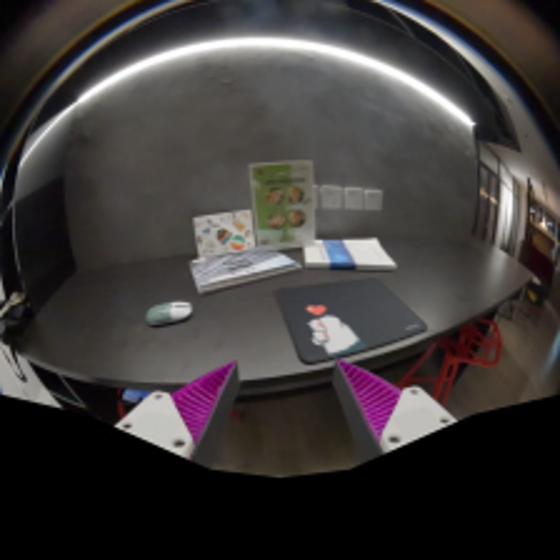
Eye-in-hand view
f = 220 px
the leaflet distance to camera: 76.2 centimetres.
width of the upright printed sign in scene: 21.7 centimetres.
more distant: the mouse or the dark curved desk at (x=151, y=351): The mouse.
